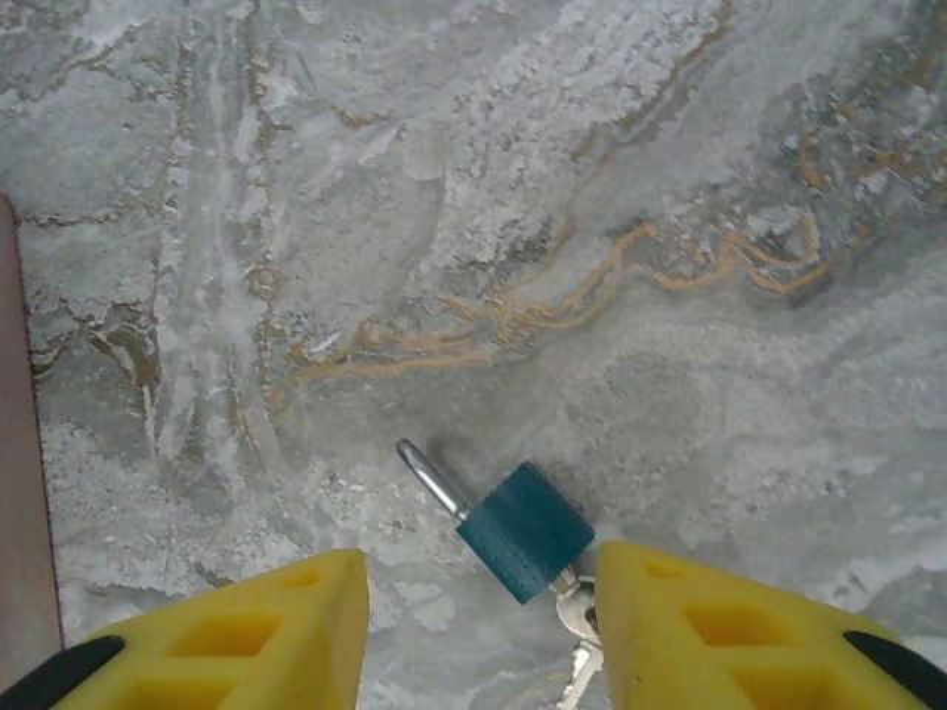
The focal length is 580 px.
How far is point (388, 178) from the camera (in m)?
0.163
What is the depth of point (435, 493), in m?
0.152
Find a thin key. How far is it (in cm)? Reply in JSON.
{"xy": [586, 658], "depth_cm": 14.0}
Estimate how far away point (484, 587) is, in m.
0.148
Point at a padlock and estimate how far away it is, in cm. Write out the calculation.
Location: (524, 528)
Edges: (460, 535), (535, 468)
Span in the image = sqrt((535 - 460)^2 + (535 - 468)^2) = 101 px
Physical span: about 2.5 cm
Depth = focal length * physical span / span in the image = 580 * 2.5 / 101 = 14.4 cm
